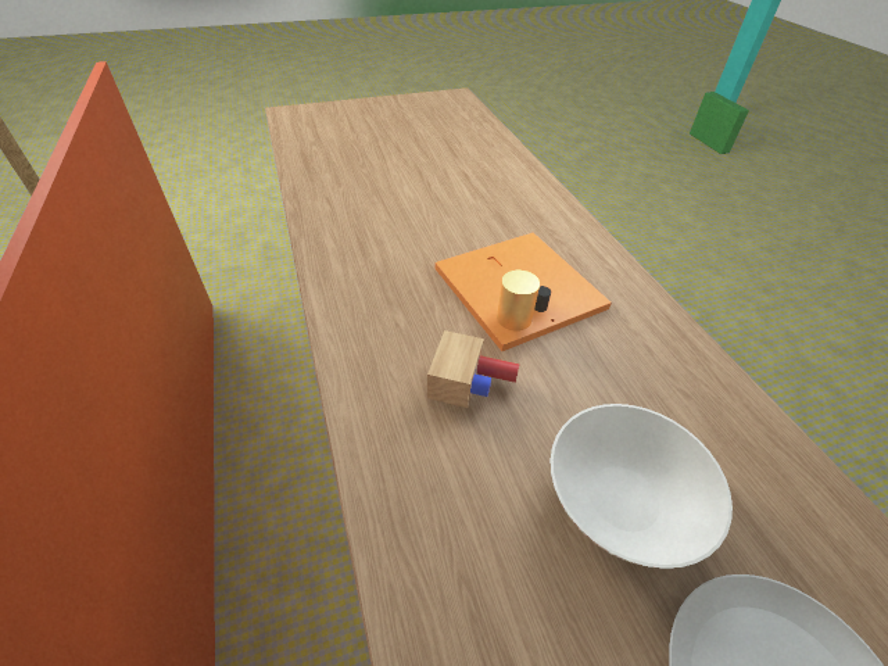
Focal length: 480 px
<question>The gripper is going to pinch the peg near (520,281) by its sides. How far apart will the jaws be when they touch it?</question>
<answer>roughly 5 cm</answer>
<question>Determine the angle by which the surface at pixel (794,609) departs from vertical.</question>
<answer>roughly 61°</answer>
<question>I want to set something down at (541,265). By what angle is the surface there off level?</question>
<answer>roughly 0°</answer>
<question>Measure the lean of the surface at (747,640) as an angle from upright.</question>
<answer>roughly 90°</answer>
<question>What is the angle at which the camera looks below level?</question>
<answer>roughly 46°</answer>
